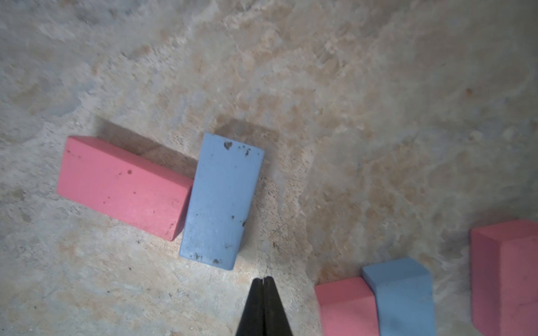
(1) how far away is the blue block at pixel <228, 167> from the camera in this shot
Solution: 88 mm
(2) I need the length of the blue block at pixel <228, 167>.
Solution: 59 mm
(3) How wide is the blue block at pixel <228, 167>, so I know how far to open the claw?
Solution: 28 mm
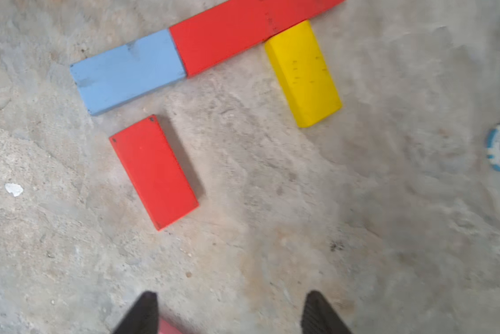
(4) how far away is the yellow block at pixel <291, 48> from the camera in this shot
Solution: 198 mm
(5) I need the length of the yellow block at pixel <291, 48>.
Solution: 61 mm
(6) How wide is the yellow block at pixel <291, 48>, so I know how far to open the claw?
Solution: 33 mm
